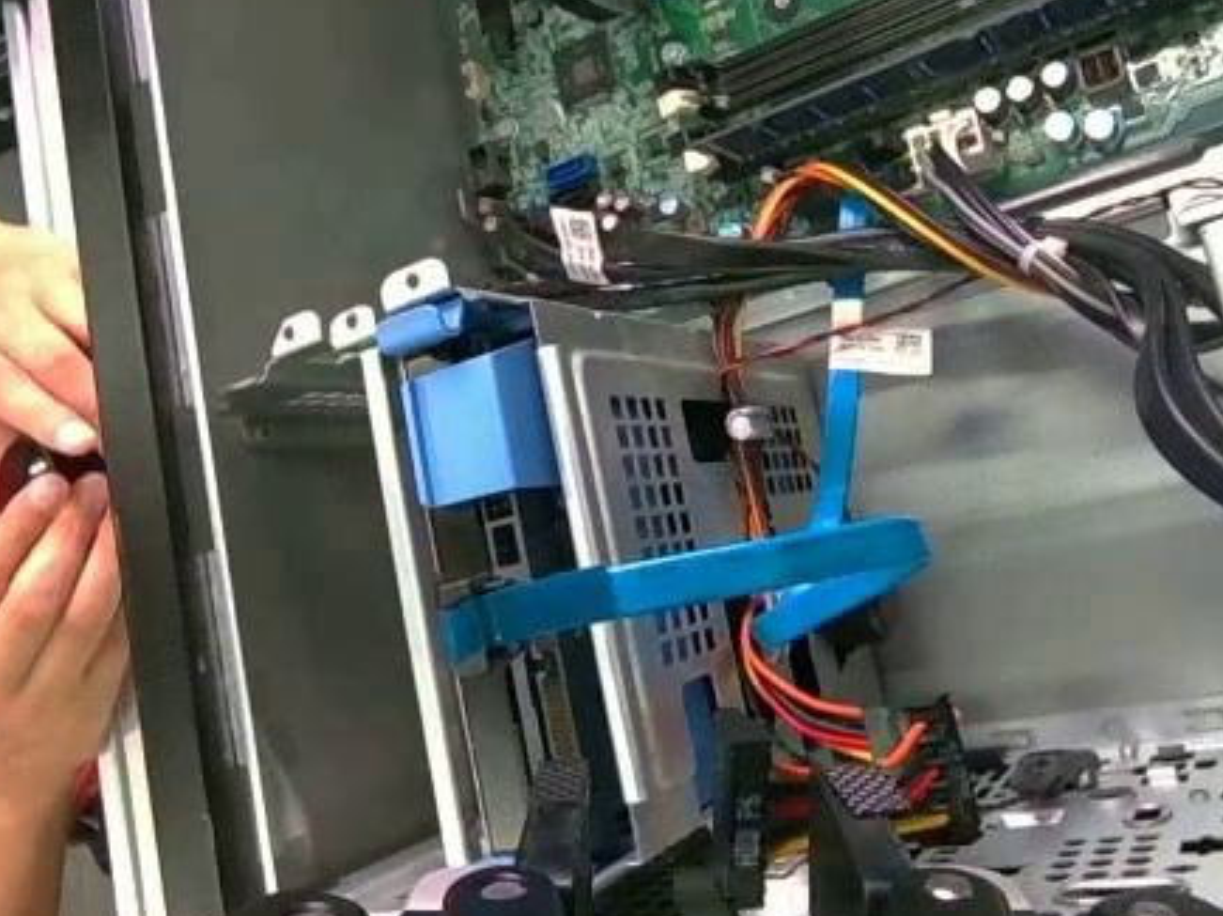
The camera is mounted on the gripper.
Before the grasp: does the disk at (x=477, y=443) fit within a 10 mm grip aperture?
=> No.
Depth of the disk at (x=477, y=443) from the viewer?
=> 215 mm.
